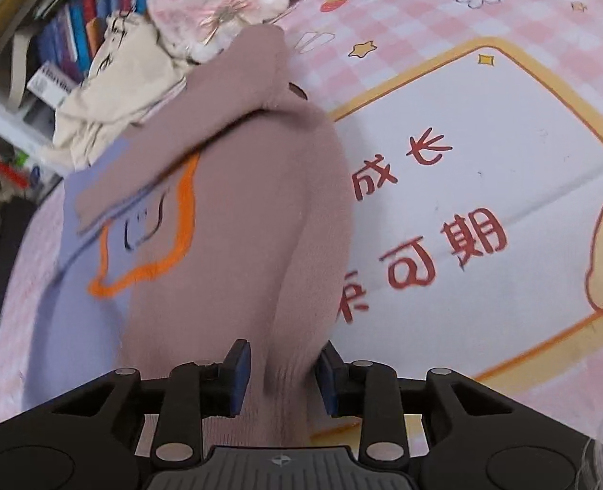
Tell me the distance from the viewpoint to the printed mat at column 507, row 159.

About 163 millimetres.

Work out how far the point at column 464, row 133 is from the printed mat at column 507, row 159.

Straight line: 32 millimetres.

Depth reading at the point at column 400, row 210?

Approximately 184 millimetres.

